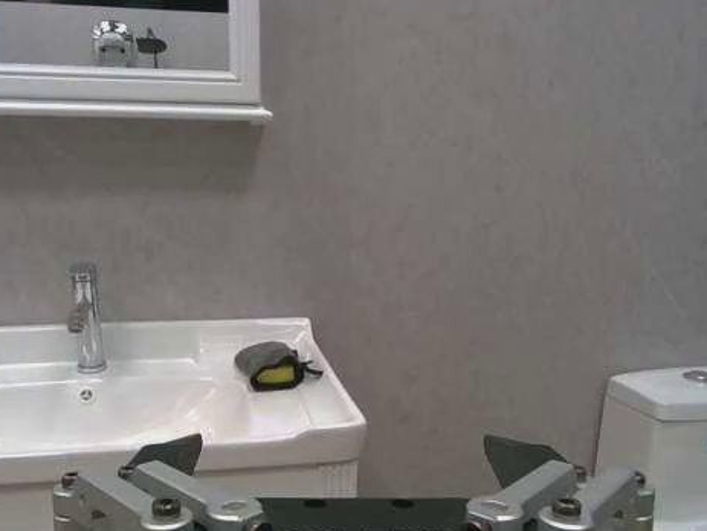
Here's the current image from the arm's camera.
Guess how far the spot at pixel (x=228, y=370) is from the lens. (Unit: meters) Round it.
1.06 m
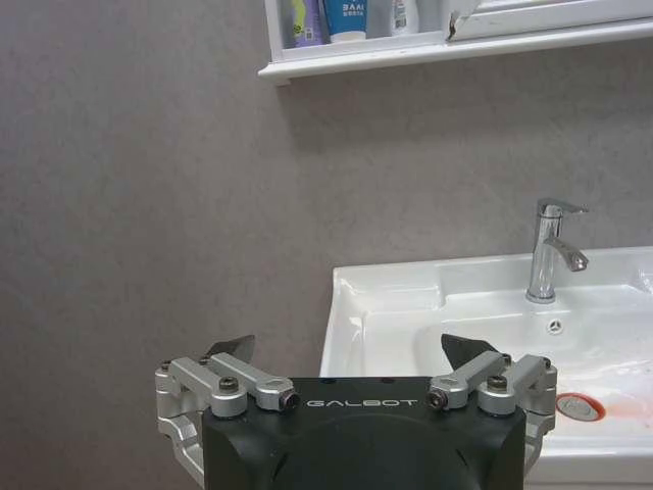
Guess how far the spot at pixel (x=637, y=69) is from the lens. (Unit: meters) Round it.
0.70 m
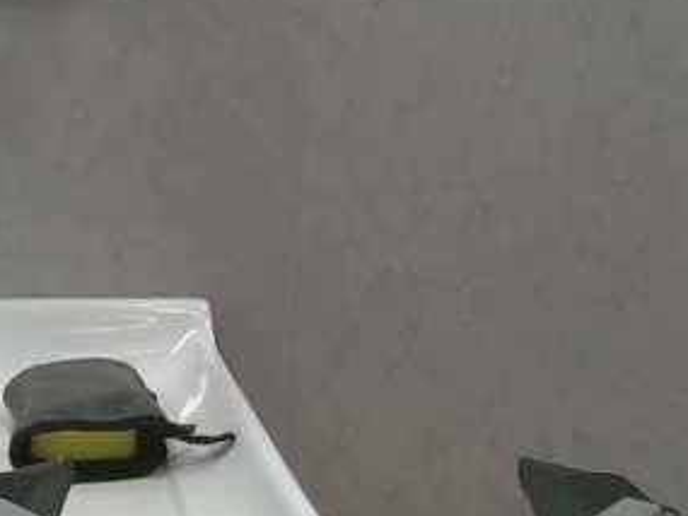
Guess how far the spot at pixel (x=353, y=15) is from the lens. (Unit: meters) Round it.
0.82 m
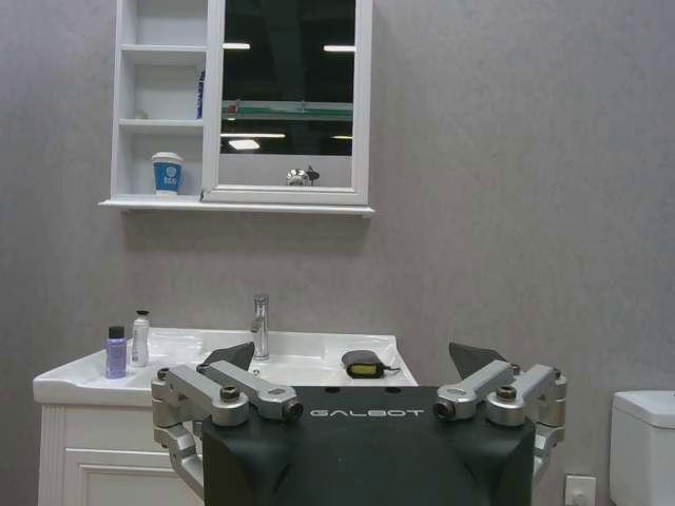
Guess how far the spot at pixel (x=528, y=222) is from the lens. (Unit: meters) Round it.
1.28 m
